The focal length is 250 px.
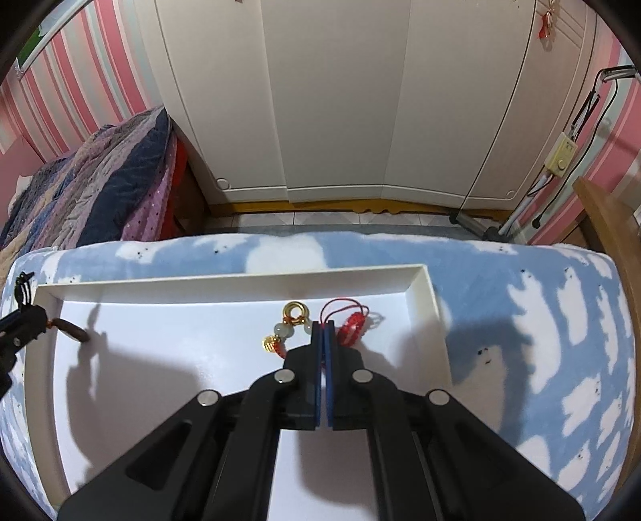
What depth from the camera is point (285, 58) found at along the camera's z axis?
524mm

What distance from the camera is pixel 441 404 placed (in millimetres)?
61

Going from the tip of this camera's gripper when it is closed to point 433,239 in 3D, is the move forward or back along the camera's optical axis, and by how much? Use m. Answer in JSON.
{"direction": "forward", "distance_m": 0.046}

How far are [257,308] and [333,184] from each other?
915mm

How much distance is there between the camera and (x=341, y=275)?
12.2 cm

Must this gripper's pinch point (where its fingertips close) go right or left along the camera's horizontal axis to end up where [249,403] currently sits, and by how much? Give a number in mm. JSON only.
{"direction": "left", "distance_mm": 23}

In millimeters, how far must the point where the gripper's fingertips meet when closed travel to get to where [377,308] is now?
36

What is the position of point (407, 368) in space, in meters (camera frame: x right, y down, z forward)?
(0.049, 0.060, 0.125)

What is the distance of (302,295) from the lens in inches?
5.54

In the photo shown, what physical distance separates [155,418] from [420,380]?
0.165 metres

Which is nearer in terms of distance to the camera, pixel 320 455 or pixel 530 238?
pixel 320 455

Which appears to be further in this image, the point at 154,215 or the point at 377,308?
the point at 154,215

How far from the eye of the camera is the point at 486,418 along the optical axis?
105mm

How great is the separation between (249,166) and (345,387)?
3.150ft

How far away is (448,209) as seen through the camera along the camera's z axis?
1.094 meters

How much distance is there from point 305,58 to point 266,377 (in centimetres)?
77.3

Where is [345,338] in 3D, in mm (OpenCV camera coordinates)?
(13, 41, 129)

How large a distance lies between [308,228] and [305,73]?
2.207 feet

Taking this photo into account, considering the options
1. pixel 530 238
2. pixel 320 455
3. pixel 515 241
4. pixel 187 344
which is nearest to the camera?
pixel 320 455

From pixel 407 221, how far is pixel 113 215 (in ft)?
3.841

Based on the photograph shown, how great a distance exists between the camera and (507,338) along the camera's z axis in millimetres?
128

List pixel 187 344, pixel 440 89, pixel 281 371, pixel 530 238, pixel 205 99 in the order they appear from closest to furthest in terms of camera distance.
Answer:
pixel 281 371 < pixel 187 344 < pixel 440 89 < pixel 205 99 < pixel 530 238

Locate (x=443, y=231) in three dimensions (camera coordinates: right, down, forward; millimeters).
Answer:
(600, -155, 1097)

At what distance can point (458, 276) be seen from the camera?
152 millimetres

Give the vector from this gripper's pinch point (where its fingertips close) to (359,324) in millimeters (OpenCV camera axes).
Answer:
(20, -3, 2)

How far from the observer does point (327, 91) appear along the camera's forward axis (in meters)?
0.628

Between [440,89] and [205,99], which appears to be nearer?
[440,89]
